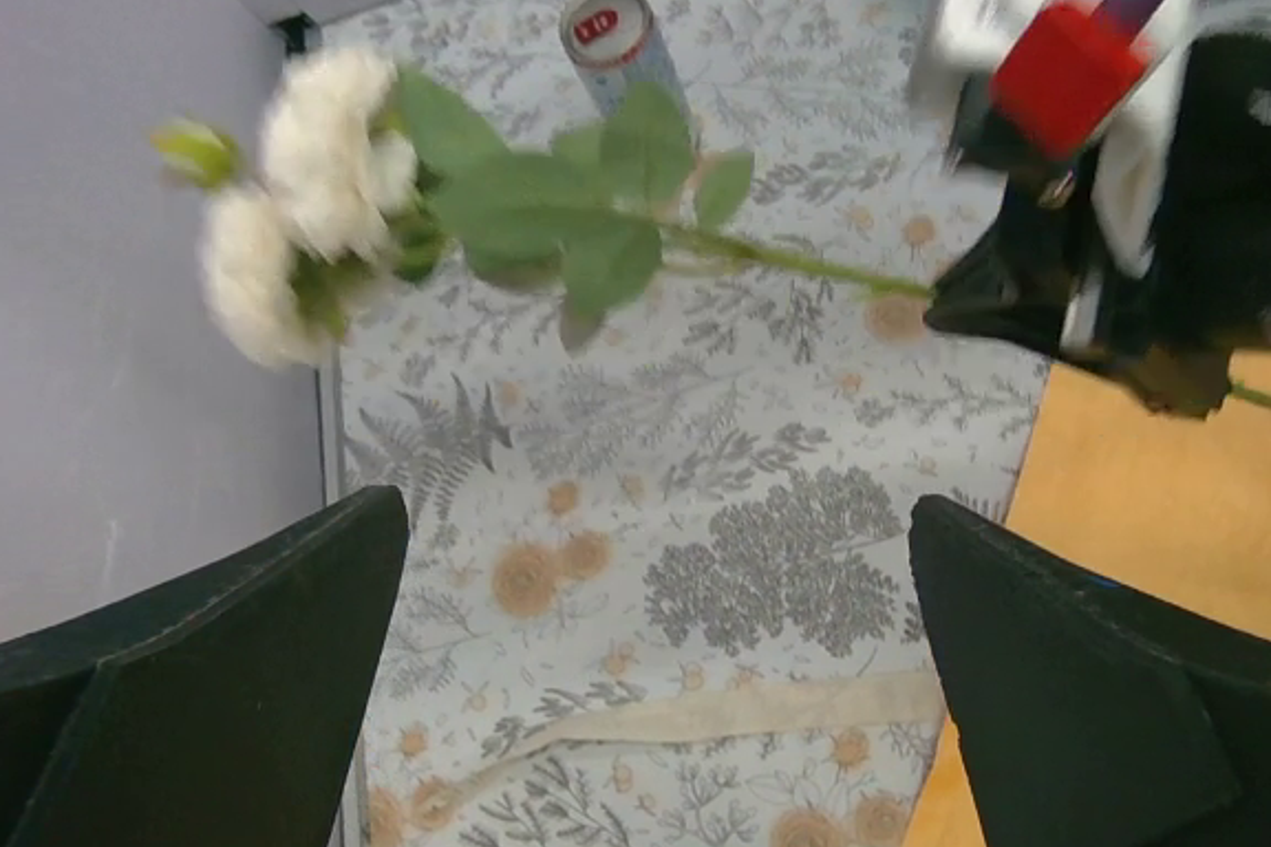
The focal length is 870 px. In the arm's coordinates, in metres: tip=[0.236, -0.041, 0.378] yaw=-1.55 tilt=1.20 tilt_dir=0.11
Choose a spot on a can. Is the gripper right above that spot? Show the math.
Can: at (614, 40)
Spot straight below the gripper: (803, 632)
Gap right in the picture: about -0.078 m
Gap up in the picture: about 0.301 m
Picture right, in the arm's axes = (cos(yaw), sin(yaw)) = (cos(-1.55), sin(-1.55)) = (0.021, -1.000)
Picture up, in the arm's axes = (-sin(yaw), cos(yaw)) = (1.000, 0.021)
Move = gap right * picture right + gap up * picture up = -0.078 * (0.021, -1.000) + 0.301 * (1.000, 0.021) = (0.299, 0.084) m
New position = tip + move = (0.236, -0.041) + (0.299, 0.084) = (0.535, 0.043) m
Length of the move = sqrt(0.299^2 + 0.084^2) = 0.311 m
Lined up (within 0.02 m)? 0.311 >= 0.02, so no
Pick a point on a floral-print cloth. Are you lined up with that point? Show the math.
Floral-print cloth: at (663, 515)
Spot straight below the gripper: (803, 632)
Gap right in the picture: about -0.082 m
Gap up in the picture: about 0.070 m
Picture right, in the arm's axes = (cos(yaw), sin(yaw)) = (cos(-1.55), sin(-1.55)) = (0.021, -1.000)
Picture up, in the arm's axes = (-sin(yaw), cos(yaw)) = (1.000, 0.021)
Move = gap right * picture right + gap up * picture up = -0.082 * (0.021, -1.000) + 0.070 * (1.000, 0.021) = (0.068, 0.083) m
New position = tip + move = (0.236, -0.041) + (0.068, 0.083) = (0.304, 0.042) m
Length of the move = sqrt(0.068^2 + 0.083^2) = 0.107 m
Lined up (within 0.02 m)? 0.107 >= 0.02, so no
